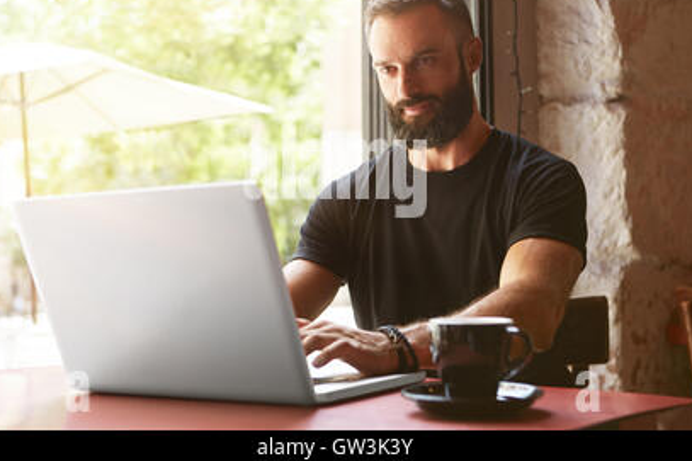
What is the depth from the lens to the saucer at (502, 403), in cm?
77.6
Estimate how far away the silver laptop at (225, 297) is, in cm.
85.2
